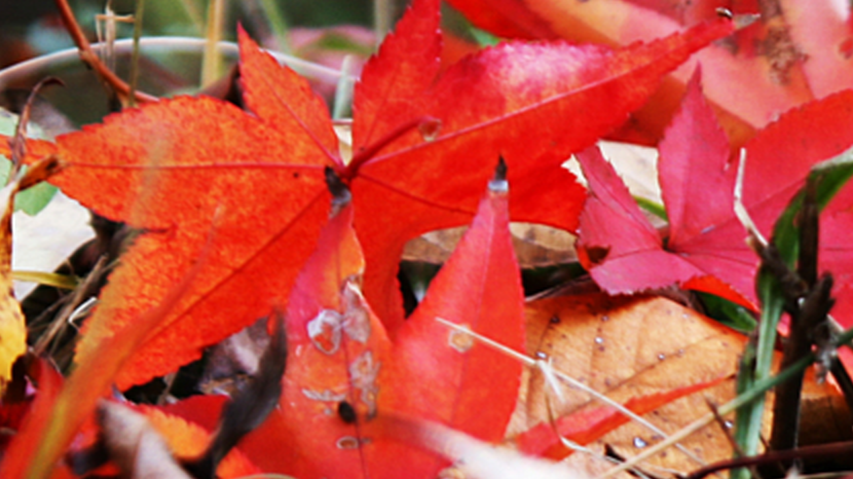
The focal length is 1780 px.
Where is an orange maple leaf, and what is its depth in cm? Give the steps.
Pixel: (282, 155)
Endpoints: (87, 325), (730, 27)
Size in the image = sqrt((730 - 87)^2 + (325 - 27)^2) = 709 px
Real size: about 6.3 cm
Distance from the camera = focal length * real size / size in the image = 1780 * 6.3 / 709 = 15.8 cm
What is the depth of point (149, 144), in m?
0.15
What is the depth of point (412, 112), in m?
0.16
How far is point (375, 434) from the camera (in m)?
0.14
